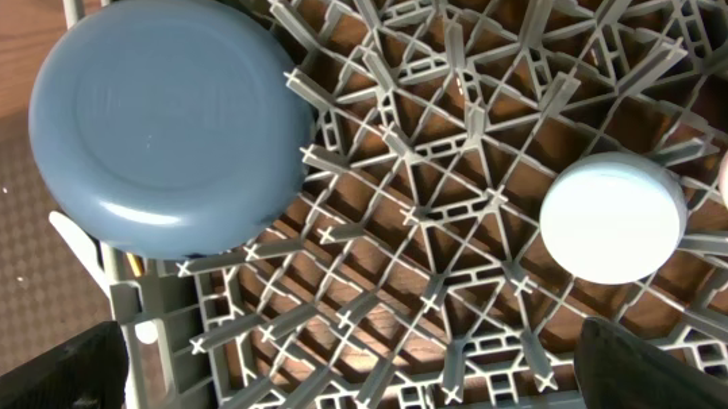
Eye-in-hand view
Roughly how far is the point at [224, 352] from the point at [458, 224] in the actual scene? No need to be exact. Spell it out.

Twenty-three centimetres

Roughly how far is the point at [77, 220] from the point at [89, 363] in the actual scene? No need to be exact. Spell it out.

Twenty-five centimetres

Roughly how far is the point at [405, 278] from the point at [241, 15] in the actual scene? No need to be exact. Spell it out.

Twenty-four centimetres

Pick the farther one: the point at [77, 220] or the point at [405, 278].

The point at [405, 278]

Say the depth of the point at [224, 352]. No need to be exact. Spell it out.

Thirty-eight centimetres

Guess how far the point at [89, 363] is from the lens. No need to be exact. Spell it out.

Eight centimetres

What is the depth value of the point at [241, 15]? No need to be exact. Spell it out.

Thirty-two centimetres

What's the camera depth reading for the point at [458, 224]? No need to be exact. Spell it out.

Thirty-four centimetres

